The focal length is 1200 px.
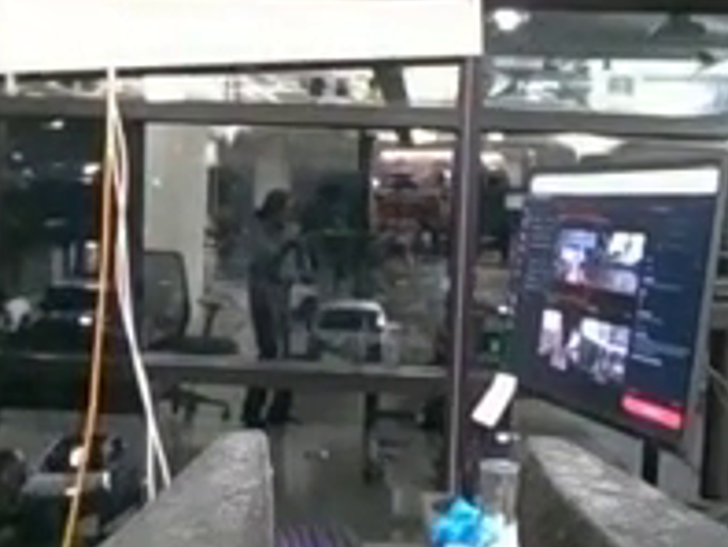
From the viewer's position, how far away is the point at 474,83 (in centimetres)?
375.0

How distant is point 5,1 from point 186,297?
3.717 feet

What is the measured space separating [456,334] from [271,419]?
0.638 m

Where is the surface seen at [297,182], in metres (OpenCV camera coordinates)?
(-0.219, -0.292, 3.851)

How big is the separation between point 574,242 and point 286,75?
2316mm

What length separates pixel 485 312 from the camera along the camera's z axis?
3.633 m

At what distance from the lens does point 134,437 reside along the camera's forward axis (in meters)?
3.771

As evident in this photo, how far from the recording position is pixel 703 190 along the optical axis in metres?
1.331

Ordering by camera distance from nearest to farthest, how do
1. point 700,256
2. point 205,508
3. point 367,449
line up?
point 205,508 < point 700,256 < point 367,449

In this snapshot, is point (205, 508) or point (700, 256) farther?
point (700, 256)

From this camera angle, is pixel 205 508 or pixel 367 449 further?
pixel 367 449

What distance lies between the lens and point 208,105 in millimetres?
3831

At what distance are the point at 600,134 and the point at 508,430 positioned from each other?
6.934ft

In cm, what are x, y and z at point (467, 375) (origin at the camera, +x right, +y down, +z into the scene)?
(29.9, 29.9, 356.0)

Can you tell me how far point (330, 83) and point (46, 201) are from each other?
3.264ft

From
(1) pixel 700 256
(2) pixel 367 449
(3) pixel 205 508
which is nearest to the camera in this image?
(3) pixel 205 508

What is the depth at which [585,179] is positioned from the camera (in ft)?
5.337

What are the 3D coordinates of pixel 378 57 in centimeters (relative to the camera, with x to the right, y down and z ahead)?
(4.1, -67.8, 376.4)

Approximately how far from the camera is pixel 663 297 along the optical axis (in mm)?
1392

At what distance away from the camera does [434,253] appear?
3.823 metres

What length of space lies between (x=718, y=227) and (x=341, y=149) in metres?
2.611

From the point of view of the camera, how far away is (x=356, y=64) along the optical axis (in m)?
3.777
